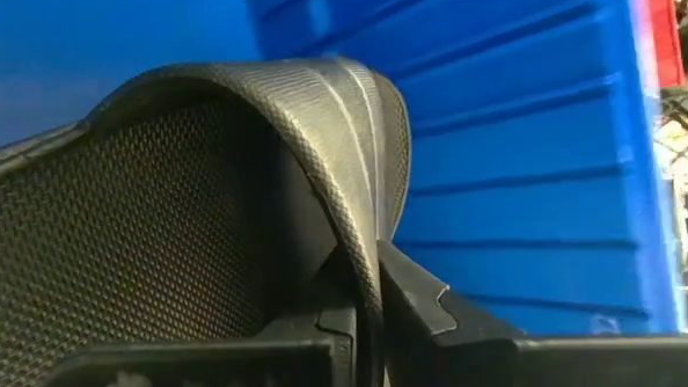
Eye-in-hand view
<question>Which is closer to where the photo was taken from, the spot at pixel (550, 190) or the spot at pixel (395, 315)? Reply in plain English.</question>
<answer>The spot at pixel (395, 315) is closest.</answer>
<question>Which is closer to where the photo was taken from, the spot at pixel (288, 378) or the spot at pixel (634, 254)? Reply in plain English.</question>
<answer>The spot at pixel (288, 378) is closest.</answer>
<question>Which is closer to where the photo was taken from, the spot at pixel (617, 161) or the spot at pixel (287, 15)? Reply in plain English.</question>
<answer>The spot at pixel (617, 161) is closest.</answer>
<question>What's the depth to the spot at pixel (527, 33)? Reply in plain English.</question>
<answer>Roughly 15.1 cm from the viewpoint.</answer>
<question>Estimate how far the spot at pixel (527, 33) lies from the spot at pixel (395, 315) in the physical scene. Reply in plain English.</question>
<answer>approx 13.1 cm</answer>
